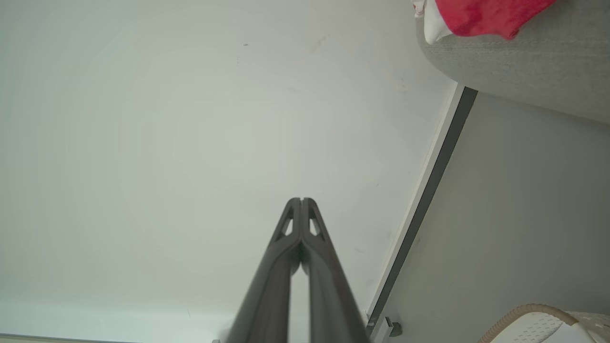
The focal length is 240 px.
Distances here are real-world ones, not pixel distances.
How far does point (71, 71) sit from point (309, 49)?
0.549 m

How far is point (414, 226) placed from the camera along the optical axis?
796mm

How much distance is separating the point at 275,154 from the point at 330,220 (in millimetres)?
286

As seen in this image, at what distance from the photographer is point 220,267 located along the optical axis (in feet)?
2.782

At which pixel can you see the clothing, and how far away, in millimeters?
(481,16), 161 millimeters

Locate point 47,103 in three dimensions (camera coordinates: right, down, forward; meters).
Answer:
(-0.624, -0.214, 0.536)

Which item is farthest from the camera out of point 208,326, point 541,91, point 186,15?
point 208,326

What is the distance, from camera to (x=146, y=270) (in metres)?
0.830

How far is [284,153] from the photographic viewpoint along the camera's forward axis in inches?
25.43

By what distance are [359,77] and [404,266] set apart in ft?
2.291

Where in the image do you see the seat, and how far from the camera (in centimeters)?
(524, 71), 19.0 centimeters

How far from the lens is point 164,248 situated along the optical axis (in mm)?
787

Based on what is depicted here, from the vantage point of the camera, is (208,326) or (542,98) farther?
(208,326)

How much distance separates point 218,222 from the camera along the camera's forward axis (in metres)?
0.750

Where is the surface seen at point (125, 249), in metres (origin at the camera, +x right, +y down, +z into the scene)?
(-0.605, 0.199, 0.778)

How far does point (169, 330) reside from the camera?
3.326 ft

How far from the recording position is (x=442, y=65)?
12.18 inches

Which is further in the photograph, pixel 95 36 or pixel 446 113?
pixel 446 113

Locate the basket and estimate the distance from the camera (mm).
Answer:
(528, 312), 312 mm

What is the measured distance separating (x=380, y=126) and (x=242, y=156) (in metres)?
0.382
